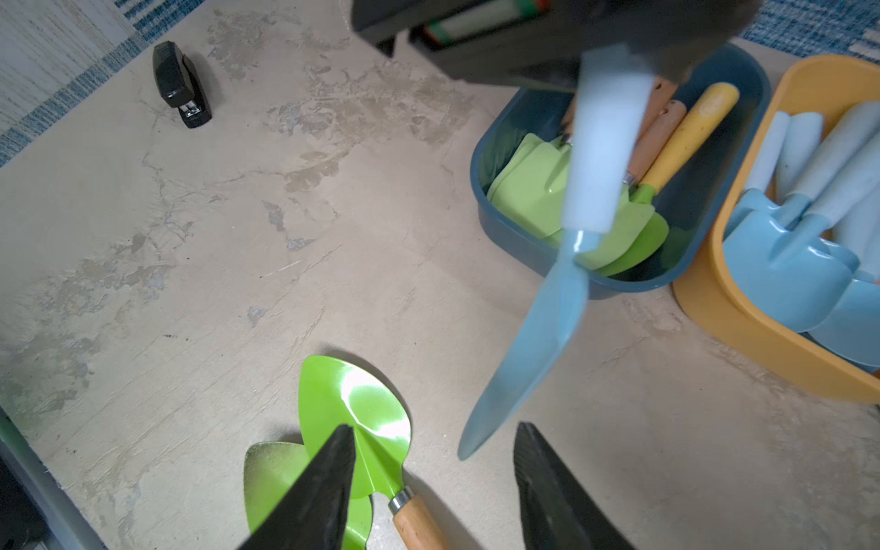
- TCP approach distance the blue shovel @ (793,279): 13.8 centimeters.
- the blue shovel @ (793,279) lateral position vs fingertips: 25.8 centimeters to the right.
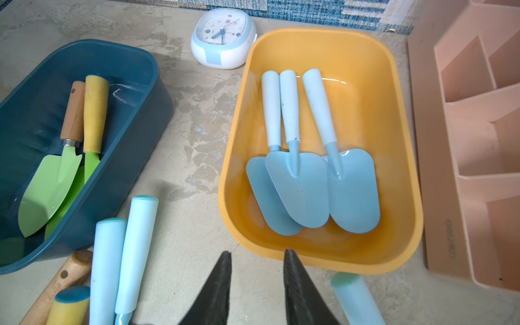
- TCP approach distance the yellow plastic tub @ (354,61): 21.2 centimeters.
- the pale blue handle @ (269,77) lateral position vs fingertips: 1.5 centimeters to the right.
